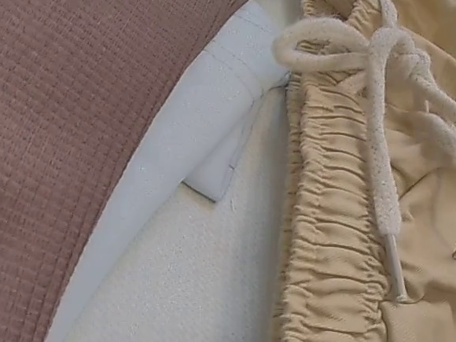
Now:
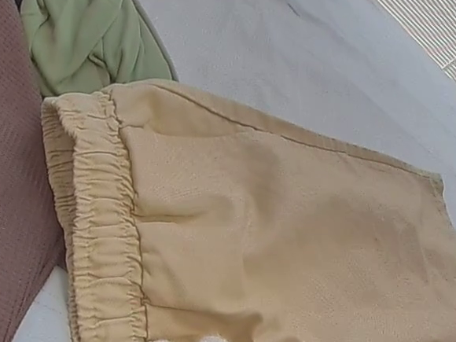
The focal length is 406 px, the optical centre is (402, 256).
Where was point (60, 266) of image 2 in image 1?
out of view
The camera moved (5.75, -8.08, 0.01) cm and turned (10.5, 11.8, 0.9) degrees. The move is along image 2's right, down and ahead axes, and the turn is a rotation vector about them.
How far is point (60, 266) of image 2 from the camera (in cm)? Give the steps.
In image 1: out of view, so can't triangulate
Estimated depth ≈ 14.2 cm
